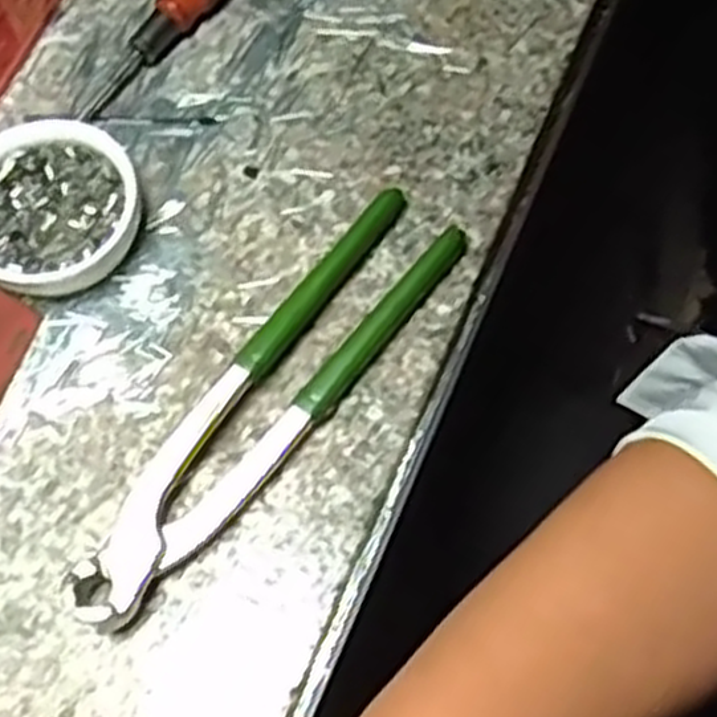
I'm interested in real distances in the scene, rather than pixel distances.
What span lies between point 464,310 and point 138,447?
13.5 cm

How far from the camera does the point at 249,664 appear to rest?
359 mm

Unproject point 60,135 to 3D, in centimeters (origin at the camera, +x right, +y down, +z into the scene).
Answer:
(-12.0, -9.0, 43.2)

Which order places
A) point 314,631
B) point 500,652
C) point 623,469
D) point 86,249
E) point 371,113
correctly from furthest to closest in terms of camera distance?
point 371,113 > point 86,249 > point 314,631 > point 623,469 > point 500,652

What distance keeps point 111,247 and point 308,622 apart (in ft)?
0.540

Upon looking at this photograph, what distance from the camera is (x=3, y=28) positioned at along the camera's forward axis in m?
0.464

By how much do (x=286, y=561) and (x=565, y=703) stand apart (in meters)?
0.122

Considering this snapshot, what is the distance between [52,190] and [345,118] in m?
0.126

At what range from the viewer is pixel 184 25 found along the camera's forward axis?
47.5cm

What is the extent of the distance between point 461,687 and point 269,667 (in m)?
0.094

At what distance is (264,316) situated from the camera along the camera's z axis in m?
0.419

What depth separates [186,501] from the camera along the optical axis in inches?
15.19

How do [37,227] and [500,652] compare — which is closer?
[500,652]

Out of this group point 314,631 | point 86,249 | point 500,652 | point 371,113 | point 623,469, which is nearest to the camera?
point 500,652

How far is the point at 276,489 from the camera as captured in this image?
38.5 cm

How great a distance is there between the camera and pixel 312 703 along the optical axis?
13.97 inches

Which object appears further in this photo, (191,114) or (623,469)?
(191,114)

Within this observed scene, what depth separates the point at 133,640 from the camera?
364 millimetres

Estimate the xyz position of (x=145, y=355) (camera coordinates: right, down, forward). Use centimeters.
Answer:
(-8.3, -0.1, 41.3)

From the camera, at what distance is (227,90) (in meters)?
0.469

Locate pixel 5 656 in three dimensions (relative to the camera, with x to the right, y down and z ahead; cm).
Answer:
(-12.2, 10.3, 36.5)

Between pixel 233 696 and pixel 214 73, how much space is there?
26.9cm

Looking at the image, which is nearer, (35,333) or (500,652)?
(500,652)
